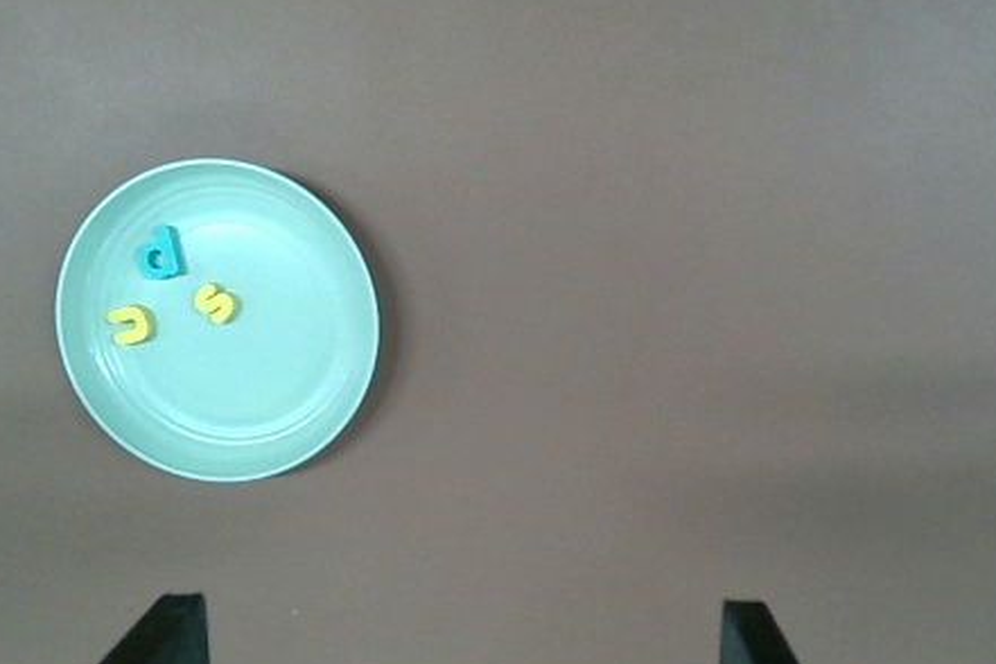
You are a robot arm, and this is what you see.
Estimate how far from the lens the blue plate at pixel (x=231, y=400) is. 55.3 centimeters from the camera.
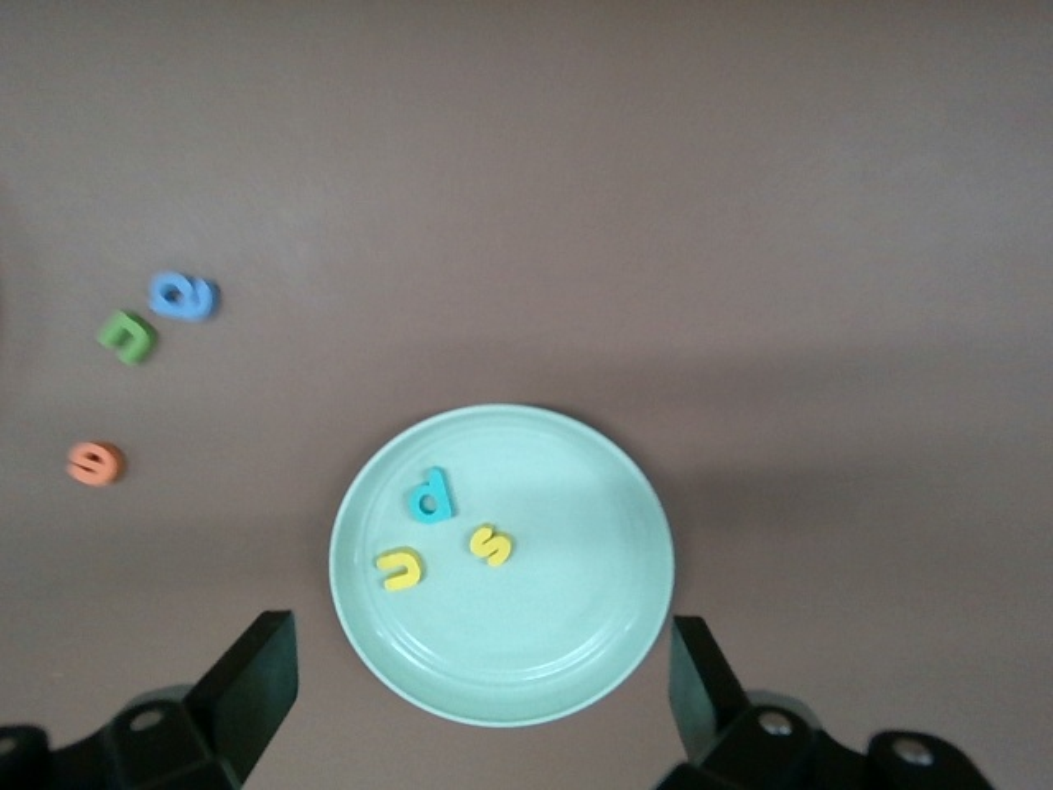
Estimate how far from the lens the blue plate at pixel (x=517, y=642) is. 39.6 centimeters from the camera.
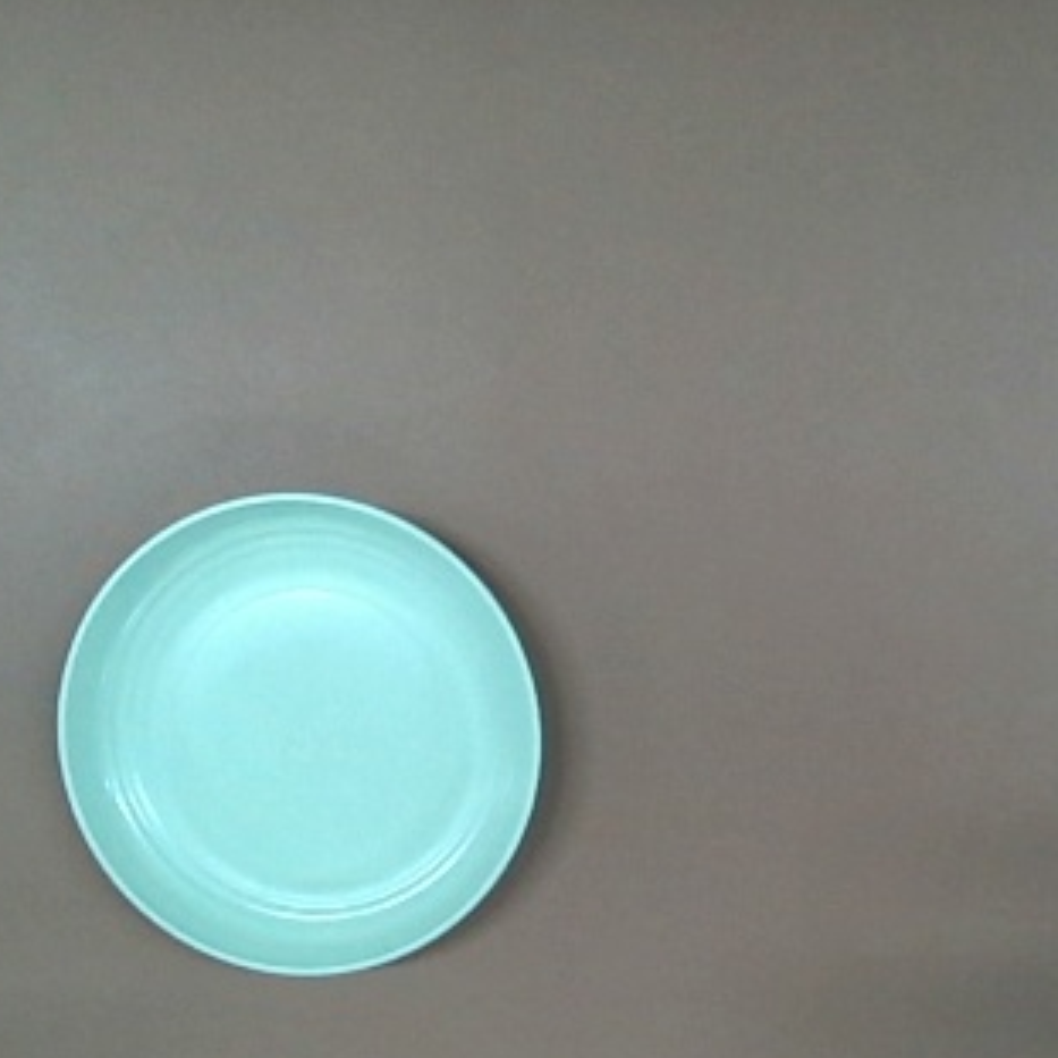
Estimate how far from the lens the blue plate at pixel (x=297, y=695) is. 54.9 centimeters from the camera.
